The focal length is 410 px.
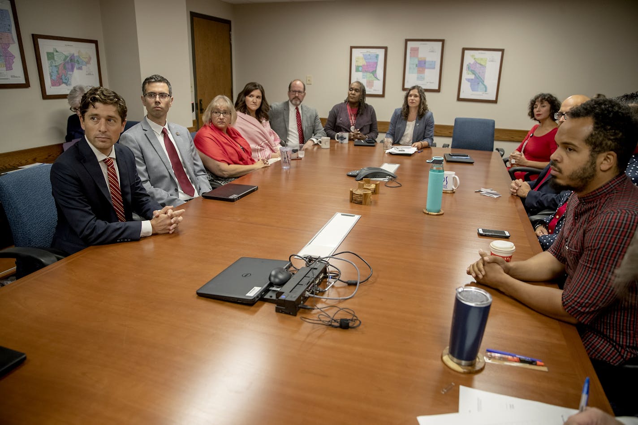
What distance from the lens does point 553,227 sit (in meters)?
2.16

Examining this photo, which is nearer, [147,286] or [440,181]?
[147,286]

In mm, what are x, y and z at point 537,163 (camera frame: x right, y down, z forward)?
(1968, -444, 3670)

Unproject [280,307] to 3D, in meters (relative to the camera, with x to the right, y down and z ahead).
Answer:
(-0.11, 0.27, 1.17)

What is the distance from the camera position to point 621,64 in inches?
208

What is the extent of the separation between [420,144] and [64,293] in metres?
3.43

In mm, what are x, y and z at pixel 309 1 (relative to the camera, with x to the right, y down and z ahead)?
(-136, -3118, 6020)

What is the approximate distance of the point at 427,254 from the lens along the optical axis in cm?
157

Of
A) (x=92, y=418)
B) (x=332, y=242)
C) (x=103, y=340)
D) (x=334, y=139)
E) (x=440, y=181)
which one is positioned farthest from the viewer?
(x=334, y=139)

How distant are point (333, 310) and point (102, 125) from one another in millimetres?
1372

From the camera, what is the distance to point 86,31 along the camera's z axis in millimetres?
4105

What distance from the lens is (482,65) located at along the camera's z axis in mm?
5621

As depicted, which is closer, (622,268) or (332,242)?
(622,268)

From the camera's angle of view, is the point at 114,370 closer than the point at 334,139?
Yes

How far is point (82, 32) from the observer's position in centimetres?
405

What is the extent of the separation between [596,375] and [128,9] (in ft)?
15.3

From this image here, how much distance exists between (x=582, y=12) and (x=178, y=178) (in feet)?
18.0

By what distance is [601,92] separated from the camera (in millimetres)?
5469

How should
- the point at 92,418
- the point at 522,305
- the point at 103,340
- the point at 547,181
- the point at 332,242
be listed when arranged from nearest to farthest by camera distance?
the point at 92,418
the point at 103,340
the point at 522,305
the point at 332,242
the point at 547,181

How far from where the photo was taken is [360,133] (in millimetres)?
4535

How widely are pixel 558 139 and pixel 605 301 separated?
0.54m

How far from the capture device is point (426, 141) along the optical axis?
424cm

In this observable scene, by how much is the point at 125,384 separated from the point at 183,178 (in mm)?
2054
